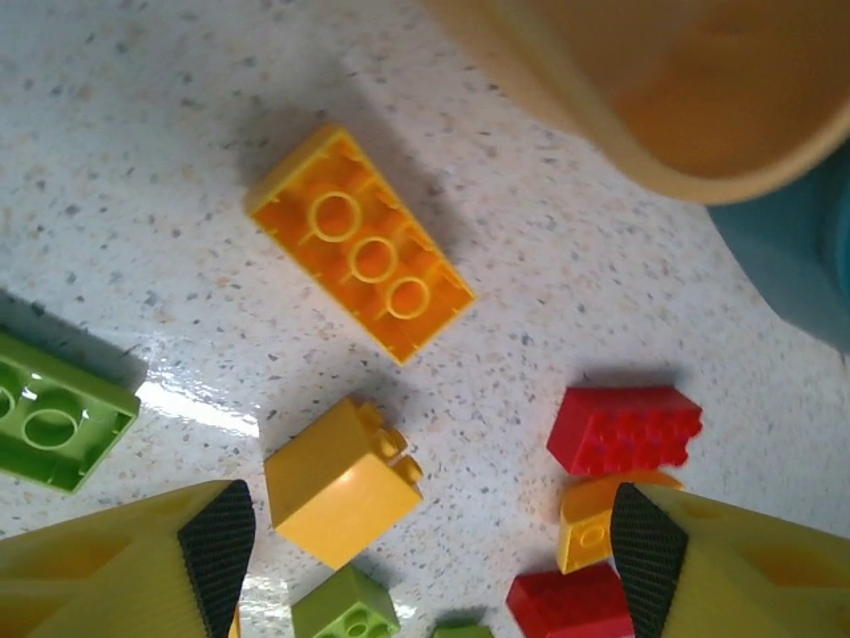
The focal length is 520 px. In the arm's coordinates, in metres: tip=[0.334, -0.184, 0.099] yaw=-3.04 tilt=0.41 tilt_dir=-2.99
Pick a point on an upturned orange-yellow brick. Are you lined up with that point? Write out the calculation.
Upturned orange-yellow brick: at (360, 259)
Where the gripper would land: (326, 315)
Offset right in the image ≈ 0.008 m
Offset up in the image ≈ 0.023 m
Image right, in the arm's axes = (cos(yaw), sin(yaw)) = (cos(-3.04), sin(-3.04)) = (-0.995, -0.101)
Image up, in the arm's axes = (-sin(yaw), cos(yaw)) = (0.101, -0.995)
Move = offset right * image right + offset up * image up = 0.008 * (-0.995, -0.101) + 0.023 * (0.101, -0.995) = (-0.006, -0.024) m
Target = tip + move = (0.334, -0.184) + (-0.006, -0.024) = (0.328, -0.208) m
Length of the move = sqrt((-0.006)^2 + (-0.024)^2) = 0.025 m
Lined up (within 0.02 m)? 0.025 >= 0.02, so no
